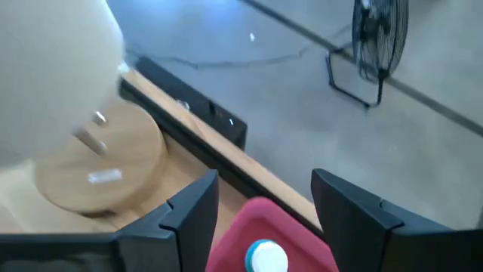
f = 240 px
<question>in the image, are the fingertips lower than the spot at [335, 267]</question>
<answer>no</answer>
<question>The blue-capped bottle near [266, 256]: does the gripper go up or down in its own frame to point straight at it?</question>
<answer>down</answer>
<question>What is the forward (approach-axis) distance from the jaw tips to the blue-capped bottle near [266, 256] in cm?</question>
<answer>4.7</answer>
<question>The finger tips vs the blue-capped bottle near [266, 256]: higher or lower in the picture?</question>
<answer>higher</answer>
